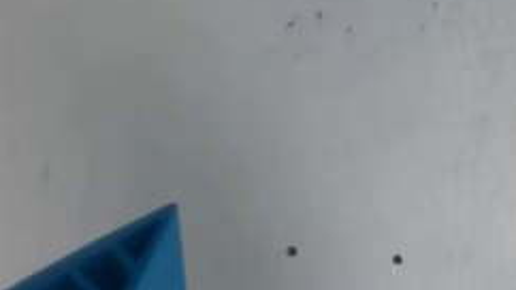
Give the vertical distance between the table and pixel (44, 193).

approx. 0 millimeters

